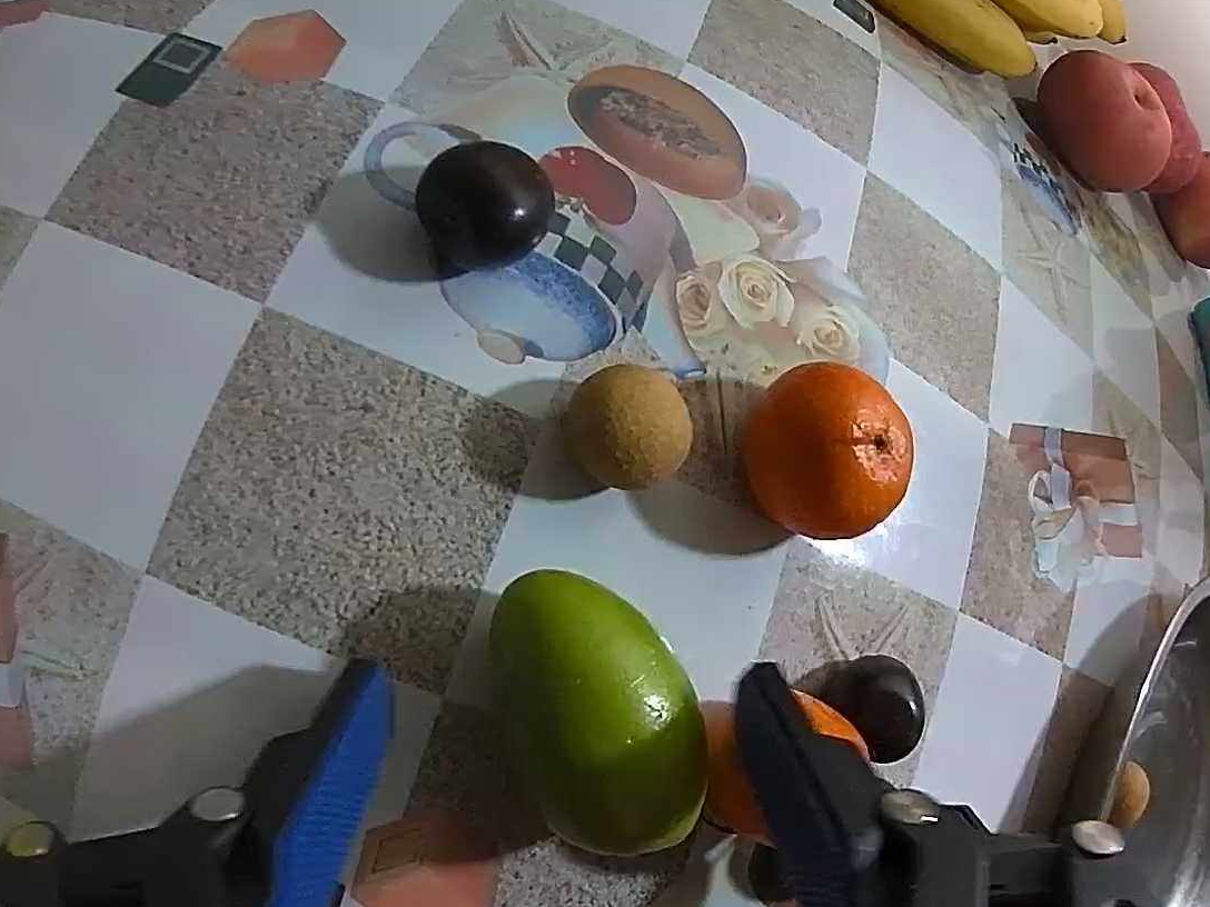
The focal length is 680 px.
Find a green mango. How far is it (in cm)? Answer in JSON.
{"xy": [598, 714], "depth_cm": 10.8}
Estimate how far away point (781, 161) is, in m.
0.18
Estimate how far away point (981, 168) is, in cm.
20.7
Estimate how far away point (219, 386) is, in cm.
12.9
